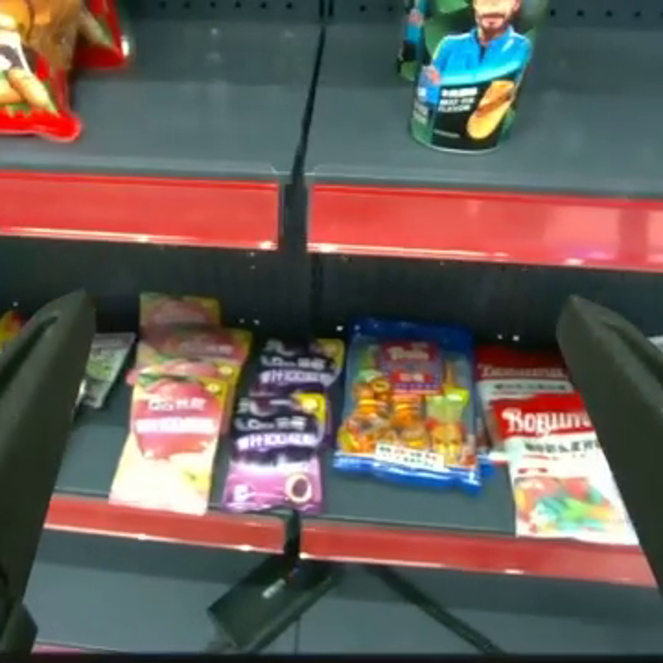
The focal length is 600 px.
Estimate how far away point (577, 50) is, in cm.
51.3
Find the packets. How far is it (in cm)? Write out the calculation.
Location: (267, 424)
Opposite edges: (234, 418), (333, 432)
Apparent size = sqrt((333 - 234)^2 + (432 - 418)^2) = 100 px
Actual size: about 11.9 cm
Distance from the camera = focal length * actual size / apparent size = 600 * 11.9 / 100 = 71.4 cm
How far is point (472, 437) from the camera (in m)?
0.684
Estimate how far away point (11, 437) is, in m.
0.087
